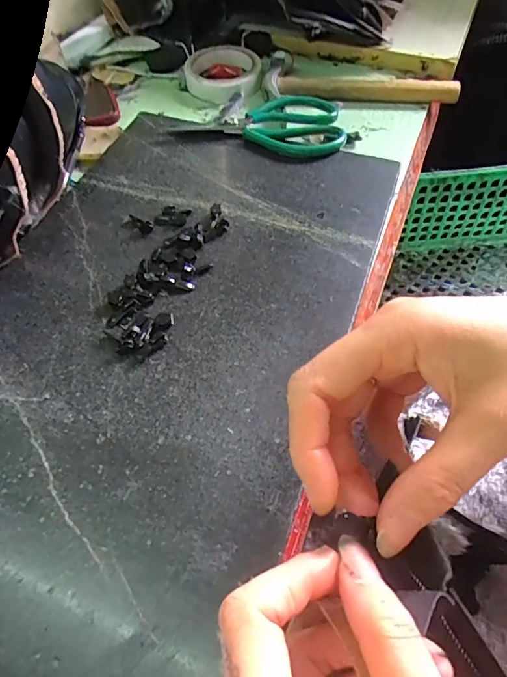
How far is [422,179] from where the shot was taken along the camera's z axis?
0.67 m

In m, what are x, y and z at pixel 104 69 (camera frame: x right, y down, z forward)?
(-0.199, -0.359, 0.588)

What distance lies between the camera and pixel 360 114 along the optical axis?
0.52 m

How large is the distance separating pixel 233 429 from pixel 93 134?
401 mm

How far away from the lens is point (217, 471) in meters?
0.28

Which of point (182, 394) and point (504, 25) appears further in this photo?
point (504, 25)

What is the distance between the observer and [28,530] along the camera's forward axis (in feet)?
0.84

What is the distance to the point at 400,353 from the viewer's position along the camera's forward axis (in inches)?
6.20

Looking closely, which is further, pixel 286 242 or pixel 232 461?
pixel 286 242

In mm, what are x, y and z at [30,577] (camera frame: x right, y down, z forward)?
(-123, 132, 243)

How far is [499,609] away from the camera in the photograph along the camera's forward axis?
0.911 ft

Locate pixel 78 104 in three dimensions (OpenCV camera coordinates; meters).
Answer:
(-0.175, -0.233, 0.440)

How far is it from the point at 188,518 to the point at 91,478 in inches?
2.63

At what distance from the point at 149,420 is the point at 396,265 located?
0.58 meters

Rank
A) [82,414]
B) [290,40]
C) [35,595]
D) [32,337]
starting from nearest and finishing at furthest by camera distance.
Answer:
[35,595] → [82,414] → [32,337] → [290,40]

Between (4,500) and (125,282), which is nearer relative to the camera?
(4,500)

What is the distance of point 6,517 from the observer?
0.26 metres

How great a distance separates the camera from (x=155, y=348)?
324mm

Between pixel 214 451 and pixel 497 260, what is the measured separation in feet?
2.20

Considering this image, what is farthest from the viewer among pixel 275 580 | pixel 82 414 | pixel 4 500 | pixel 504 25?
pixel 504 25

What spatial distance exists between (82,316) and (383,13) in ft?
1.79

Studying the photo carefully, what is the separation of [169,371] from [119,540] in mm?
113

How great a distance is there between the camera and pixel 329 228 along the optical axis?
390 mm
